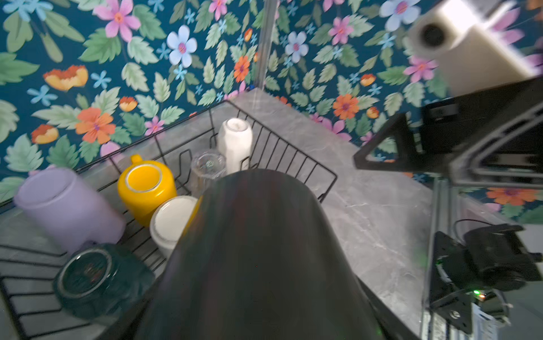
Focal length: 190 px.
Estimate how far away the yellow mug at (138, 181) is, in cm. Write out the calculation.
Physical span ~ 7.6 cm
Opposite edges: (125, 169), (162, 203)
Span in pixels = sqrt((162 - 125)**2 + (203 - 169)**2) = 50 px
Depth = focal length * physical span / span in pixels = 190 * 7.6 / 50 = 28.9 cm
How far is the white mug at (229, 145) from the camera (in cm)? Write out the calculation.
Physical span ~ 7.1 cm
Opposite edges: (217, 144), (250, 148)
Span in pixels = sqrt((250 - 217)**2 + (148 - 144)**2) = 33 px
Depth = focal length * physical span / span in pixels = 190 * 7.1 / 33 = 40.9 cm
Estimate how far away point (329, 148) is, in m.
0.628
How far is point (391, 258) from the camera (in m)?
0.428
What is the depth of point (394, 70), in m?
0.546
